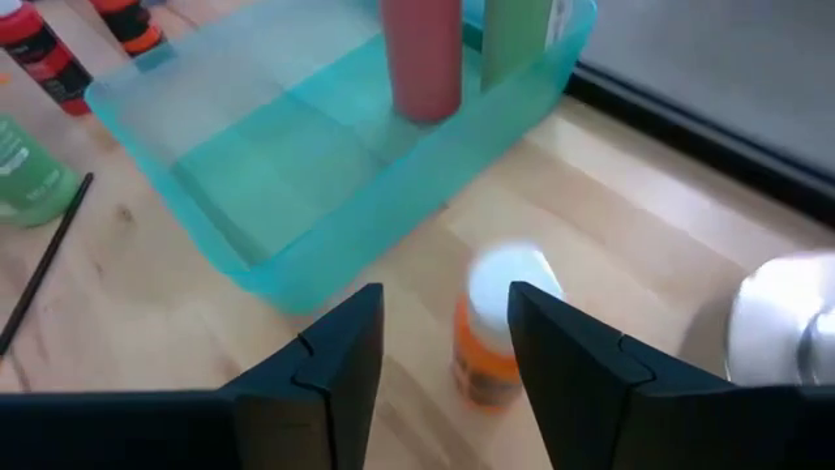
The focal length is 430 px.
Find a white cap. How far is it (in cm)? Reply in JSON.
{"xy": [514, 261], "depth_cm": 12.0}
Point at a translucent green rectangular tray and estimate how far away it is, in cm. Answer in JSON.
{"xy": [296, 176], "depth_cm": 27.9}
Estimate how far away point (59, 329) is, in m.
0.232
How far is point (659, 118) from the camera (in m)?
0.263
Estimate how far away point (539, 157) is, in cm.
27.2
